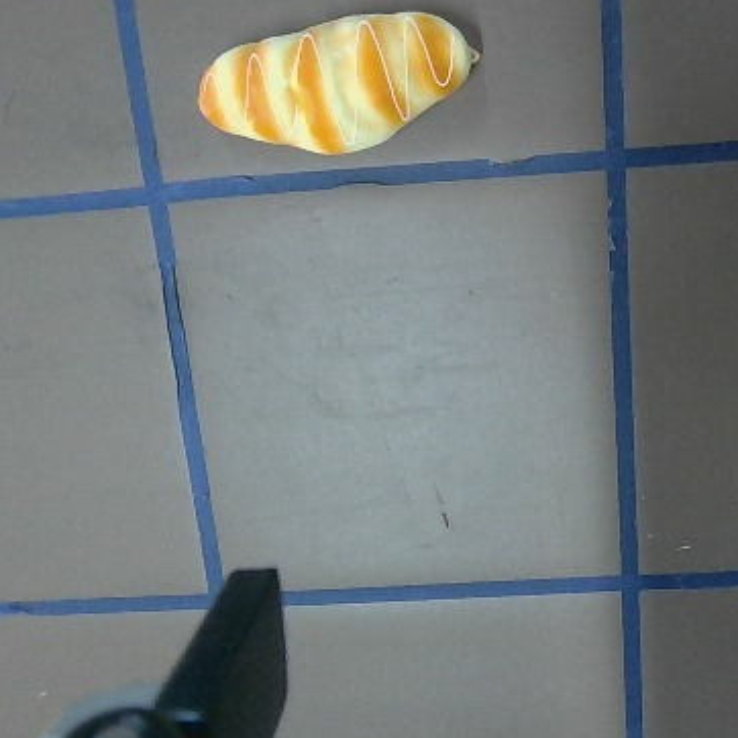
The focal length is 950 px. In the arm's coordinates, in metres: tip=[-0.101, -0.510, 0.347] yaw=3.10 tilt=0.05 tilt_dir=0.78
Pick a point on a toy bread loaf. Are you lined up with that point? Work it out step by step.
Toy bread loaf: pixel (329, 88)
Going straight down, the gripper lands at: (559, 264)
Gap right in the picture: about -0.106 m
Gap up in the picture: about 0.090 m
Picture right, in the arm's axes = (cos(yaw), sin(yaw)) = (cos(3.10), sin(3.10)) = (-0.999, 0.042)
Picture up, in the arm's axes = (-sin(yaw), cos(yaw)) = (-0.042, -0.999)
Move = gap right * picture right + gap up * picture up = -0.106 * (-0.999, 0.042) + 0.090 * (-0.042, -0.999) = (0.102, -0.094) m
New position = tip + move = (-0.101, -0.510) + (0.102, -0.094) = (0.001, -0.604) m
Distance to move = sqrt(0.102^2 + (-0.094)^2) = 0.139 m
Lined up (within 0.02 m)? 0.139 >= 0.02, so no
